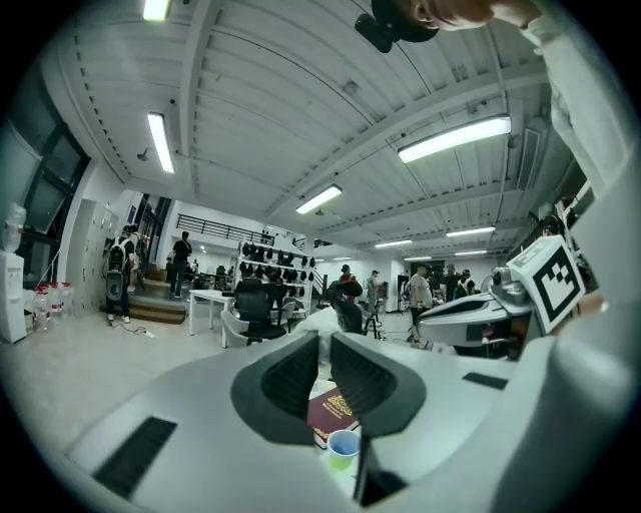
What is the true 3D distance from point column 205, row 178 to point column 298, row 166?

Around 1.94 metres.

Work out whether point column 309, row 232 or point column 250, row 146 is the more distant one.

Point column 309, row 232.

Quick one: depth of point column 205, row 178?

Around 2.36 metres.

